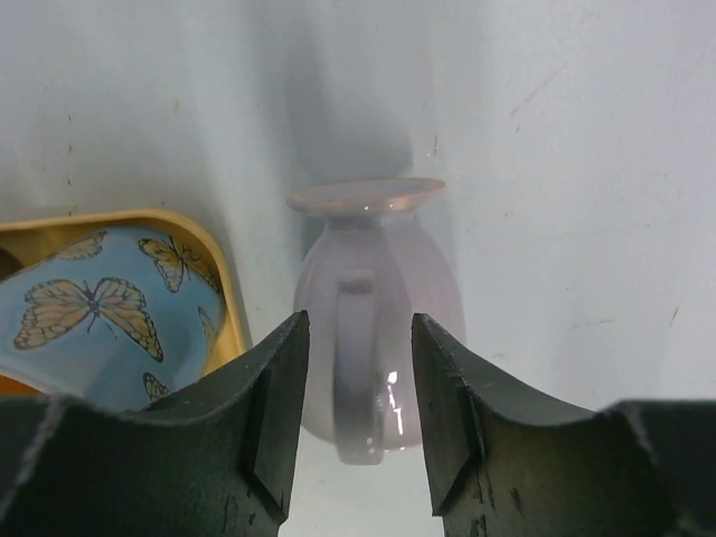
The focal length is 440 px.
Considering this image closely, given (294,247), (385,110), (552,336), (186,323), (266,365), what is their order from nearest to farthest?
(266,365) → (186,323) → (385,110) → (294,247) → (552,336)

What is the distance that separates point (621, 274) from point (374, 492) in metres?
0.206

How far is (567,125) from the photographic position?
207 mm

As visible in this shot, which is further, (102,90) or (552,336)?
(552,336)

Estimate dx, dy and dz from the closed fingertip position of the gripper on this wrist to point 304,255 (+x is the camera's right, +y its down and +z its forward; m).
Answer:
(-0.029, -0.025, 0.075)

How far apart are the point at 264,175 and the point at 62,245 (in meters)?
0.105

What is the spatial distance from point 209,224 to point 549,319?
0.191 m

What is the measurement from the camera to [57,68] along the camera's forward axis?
0.185m

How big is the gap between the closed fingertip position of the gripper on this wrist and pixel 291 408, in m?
0.043

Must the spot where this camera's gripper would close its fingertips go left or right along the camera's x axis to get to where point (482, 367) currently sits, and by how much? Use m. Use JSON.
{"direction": "right", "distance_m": 0.027}

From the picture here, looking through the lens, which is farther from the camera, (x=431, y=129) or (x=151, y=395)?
(x=431, y=129)

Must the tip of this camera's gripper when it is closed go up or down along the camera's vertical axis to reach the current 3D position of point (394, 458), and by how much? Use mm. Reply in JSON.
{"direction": "down", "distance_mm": 103}

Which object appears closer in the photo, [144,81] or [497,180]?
[144,81]

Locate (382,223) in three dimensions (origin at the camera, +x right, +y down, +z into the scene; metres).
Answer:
(0.009, -0.023, 0.205)

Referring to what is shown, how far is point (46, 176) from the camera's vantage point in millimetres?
202

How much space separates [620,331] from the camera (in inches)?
10.02

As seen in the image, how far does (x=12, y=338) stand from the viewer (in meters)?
0.115

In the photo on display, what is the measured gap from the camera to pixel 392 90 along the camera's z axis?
19.6 cm

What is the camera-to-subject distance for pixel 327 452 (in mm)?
276

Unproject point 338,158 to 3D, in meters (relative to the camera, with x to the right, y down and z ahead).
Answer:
(-0.012, -0.054, 0.206)

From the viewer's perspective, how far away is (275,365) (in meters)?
0.098

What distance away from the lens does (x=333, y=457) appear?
277mm

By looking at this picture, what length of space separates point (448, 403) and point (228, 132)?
0.164 metres

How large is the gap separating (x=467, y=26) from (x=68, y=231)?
0.677 feet

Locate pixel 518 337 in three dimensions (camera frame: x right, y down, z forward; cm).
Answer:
(9.0, 3.8, 25.1)

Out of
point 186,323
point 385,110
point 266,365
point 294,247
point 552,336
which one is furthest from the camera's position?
point 552,336

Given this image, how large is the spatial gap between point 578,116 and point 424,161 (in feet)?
0.248
